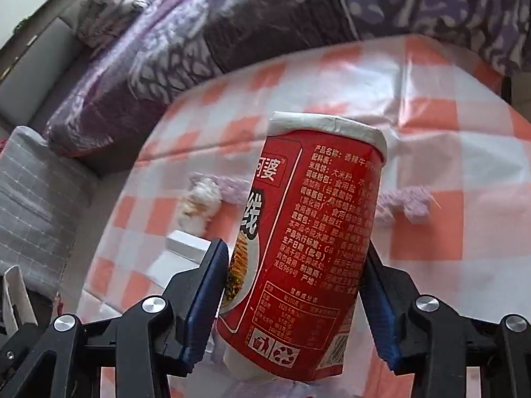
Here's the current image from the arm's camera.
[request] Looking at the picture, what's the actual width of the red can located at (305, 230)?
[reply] 4.3 centimeters
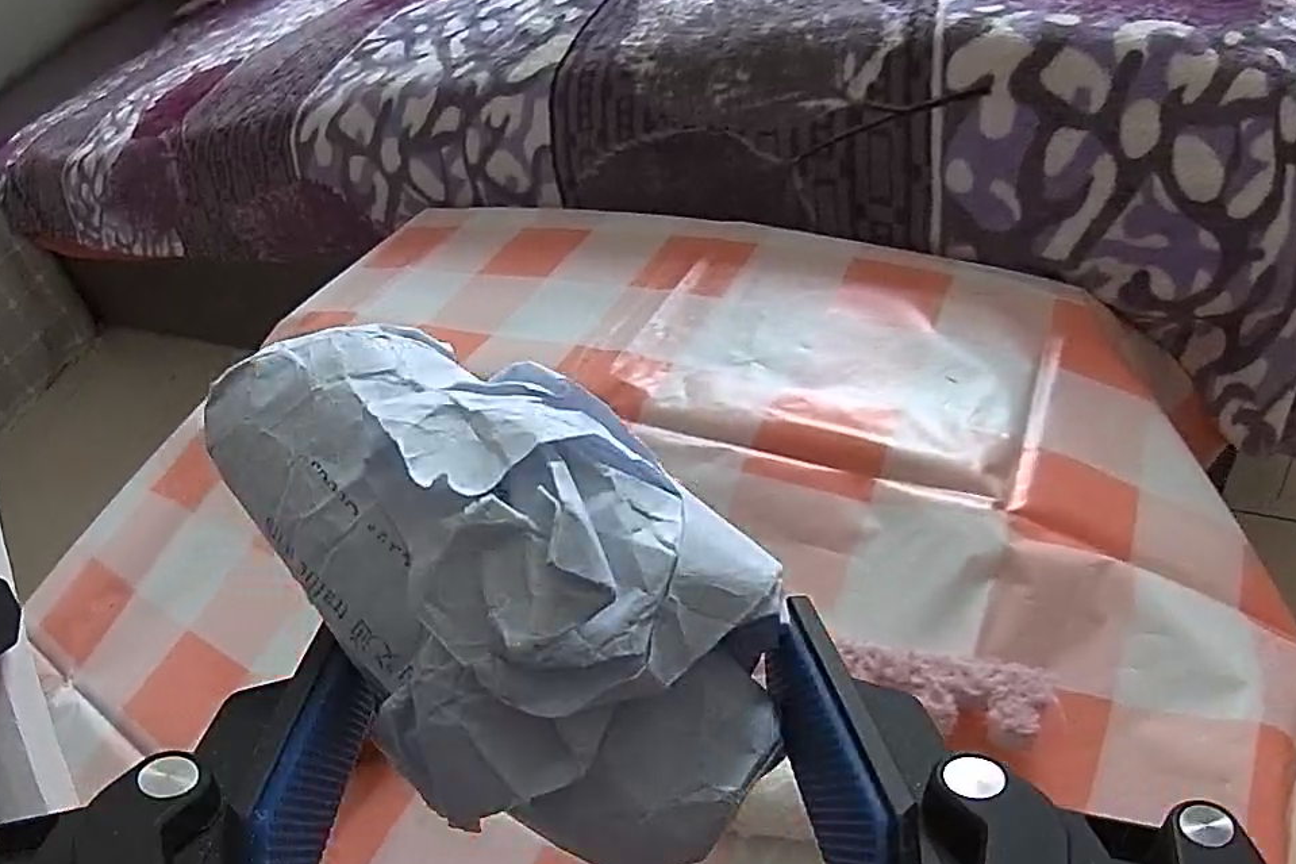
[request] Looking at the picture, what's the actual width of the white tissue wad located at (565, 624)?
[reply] 4.8 centimeters
